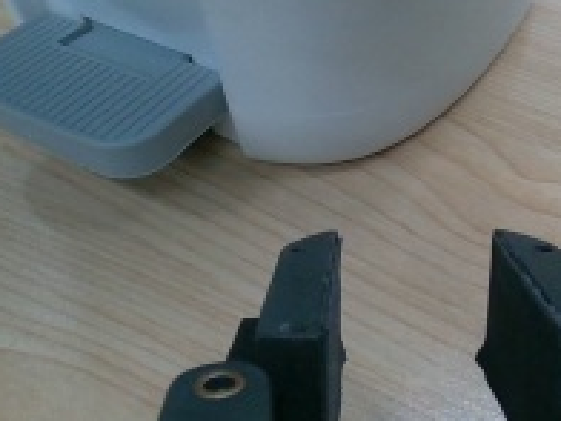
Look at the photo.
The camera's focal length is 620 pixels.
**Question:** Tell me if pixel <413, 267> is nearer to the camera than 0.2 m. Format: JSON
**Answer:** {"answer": true}

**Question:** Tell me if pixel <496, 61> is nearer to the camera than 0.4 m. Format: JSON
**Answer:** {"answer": true}

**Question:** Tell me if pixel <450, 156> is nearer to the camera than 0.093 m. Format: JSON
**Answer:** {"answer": false}

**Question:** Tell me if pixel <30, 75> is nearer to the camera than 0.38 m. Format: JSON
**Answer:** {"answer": true}

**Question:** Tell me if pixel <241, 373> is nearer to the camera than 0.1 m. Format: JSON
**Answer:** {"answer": true}

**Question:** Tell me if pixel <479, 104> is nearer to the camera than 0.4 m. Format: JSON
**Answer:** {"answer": true}

